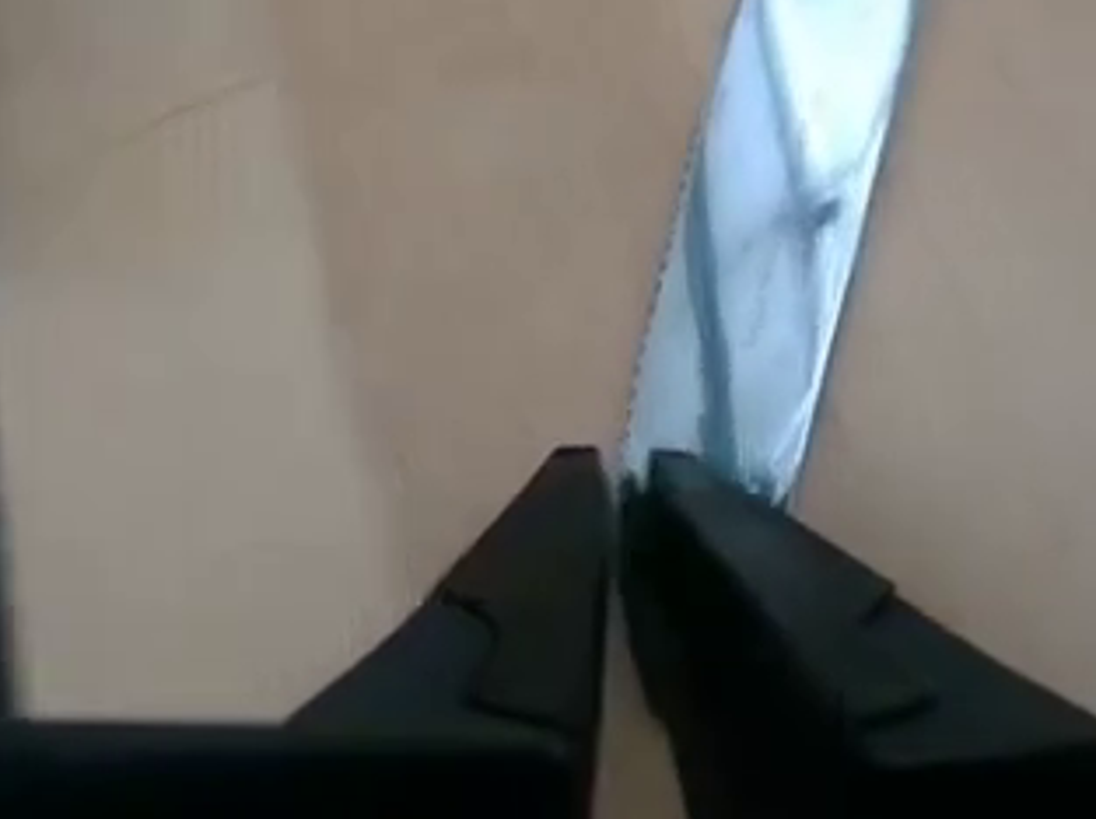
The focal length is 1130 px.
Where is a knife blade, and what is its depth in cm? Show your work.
Location: (772, 215)
Opposite edges: (726, 48), (898, 93)
Size in the image = sqrt((898 - 726)^2 + (93 - 48)^2) = 178 px
Physical size: about 1.8 cm
Distance = focal length * physical size / size in the image = 1130 * 1.8 / 178 = 11.4 cm
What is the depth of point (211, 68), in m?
0.138
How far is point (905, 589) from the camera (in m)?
0.100
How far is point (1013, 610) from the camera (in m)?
0.097
